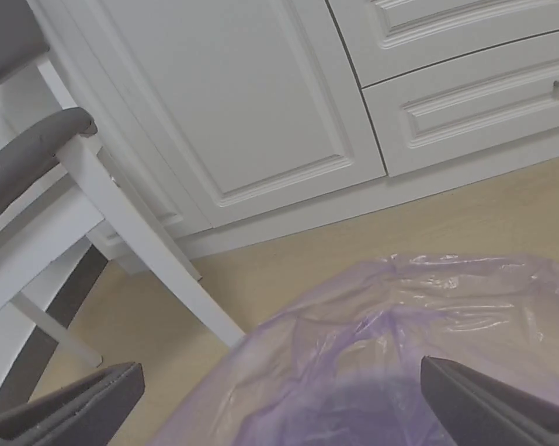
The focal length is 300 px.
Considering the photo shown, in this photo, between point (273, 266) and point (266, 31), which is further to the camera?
point (273, 266)

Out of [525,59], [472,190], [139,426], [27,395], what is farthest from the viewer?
[27,395]

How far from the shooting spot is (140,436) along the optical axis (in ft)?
1.434

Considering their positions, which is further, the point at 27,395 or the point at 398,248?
the point at 27,395

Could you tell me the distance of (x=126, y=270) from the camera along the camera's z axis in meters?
0.880

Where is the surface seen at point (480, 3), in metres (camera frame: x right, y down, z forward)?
(0.304, -0.327, 0.340)

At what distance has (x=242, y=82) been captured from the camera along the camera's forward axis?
18.77 inches

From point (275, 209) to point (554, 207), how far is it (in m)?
0.542

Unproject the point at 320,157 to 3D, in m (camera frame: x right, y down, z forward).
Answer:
(0.077, -0.122, 0.555)

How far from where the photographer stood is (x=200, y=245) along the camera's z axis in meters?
0.757

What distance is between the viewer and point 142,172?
61.7cm

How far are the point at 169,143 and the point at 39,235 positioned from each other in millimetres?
392

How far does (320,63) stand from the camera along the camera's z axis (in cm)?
44.2

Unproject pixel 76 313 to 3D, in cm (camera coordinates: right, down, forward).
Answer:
(-67.1, 30.3, 86.8)

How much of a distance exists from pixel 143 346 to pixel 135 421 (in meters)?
0.181

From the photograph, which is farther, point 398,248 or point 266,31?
point 398,248

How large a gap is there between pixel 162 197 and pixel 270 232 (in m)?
0.260

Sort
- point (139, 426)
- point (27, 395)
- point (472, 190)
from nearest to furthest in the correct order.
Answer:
point (139, 426), point (472, 190), point (27, 395)

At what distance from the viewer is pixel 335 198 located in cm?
62.6

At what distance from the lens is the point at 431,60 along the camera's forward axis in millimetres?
412

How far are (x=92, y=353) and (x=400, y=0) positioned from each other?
3.056ft

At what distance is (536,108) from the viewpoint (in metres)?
0.424

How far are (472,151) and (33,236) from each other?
650mm
